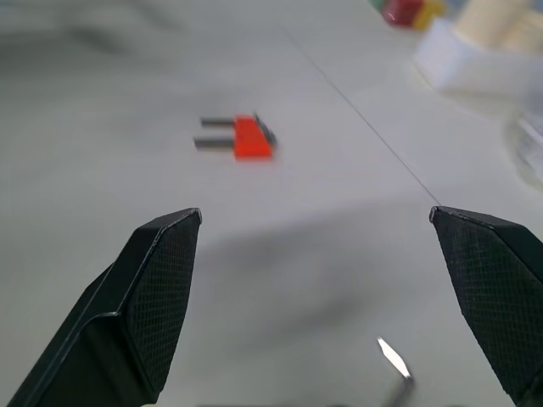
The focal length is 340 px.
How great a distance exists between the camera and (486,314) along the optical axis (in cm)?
7.5

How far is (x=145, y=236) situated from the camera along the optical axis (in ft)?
0.24

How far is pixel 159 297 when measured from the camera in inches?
2.76

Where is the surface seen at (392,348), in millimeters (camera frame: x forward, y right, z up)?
(178, 67, -78)

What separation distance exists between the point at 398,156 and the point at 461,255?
0.26m

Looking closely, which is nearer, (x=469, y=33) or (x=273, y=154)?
(x=273, y=154)

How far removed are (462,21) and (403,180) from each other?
253 millimetres

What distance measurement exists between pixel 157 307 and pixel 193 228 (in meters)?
0.03

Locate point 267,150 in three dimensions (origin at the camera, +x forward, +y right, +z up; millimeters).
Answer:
(279, 0, 44)

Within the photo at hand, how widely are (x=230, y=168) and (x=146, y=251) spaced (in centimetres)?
19.7

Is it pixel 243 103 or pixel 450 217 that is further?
pixel 243 103

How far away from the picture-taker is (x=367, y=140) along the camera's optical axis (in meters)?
0.33

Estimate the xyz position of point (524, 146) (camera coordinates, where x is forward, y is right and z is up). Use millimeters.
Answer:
(381, 296, 65)

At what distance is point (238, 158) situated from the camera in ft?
0.89

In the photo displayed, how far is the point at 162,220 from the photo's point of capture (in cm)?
8.8

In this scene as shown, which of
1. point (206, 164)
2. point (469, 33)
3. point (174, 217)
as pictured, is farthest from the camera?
point (469, 33)

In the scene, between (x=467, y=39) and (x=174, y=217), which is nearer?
(x=174, y=217)

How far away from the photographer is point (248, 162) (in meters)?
0.27

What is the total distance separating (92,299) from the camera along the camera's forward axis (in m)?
0.06

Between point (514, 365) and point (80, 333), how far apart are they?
0.08m

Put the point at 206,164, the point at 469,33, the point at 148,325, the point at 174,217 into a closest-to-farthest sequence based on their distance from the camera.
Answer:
the point at 148,325
the point at 174,217
the point at 206,164
the point at 469,33

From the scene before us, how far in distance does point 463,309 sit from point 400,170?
0.25m

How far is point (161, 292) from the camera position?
0.07 metres
